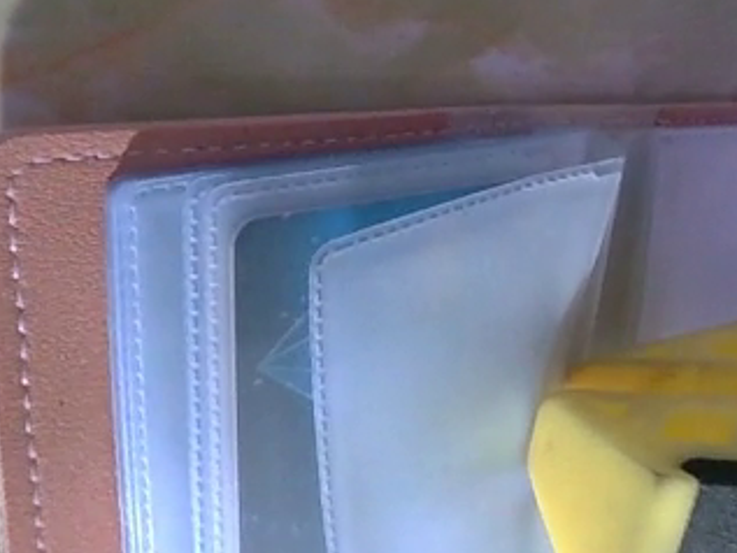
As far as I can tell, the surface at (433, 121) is 5 inches from the camera.
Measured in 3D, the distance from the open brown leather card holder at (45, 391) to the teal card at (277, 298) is 1 inch.
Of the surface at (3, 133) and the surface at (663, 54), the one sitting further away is the surface at (663, 54).
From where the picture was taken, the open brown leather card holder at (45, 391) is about 4 inches away.
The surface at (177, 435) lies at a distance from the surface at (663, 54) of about 4 inches.
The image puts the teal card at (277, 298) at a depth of 4 inches.
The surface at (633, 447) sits 4 inches from the camera.
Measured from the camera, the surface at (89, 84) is 4 inches away.
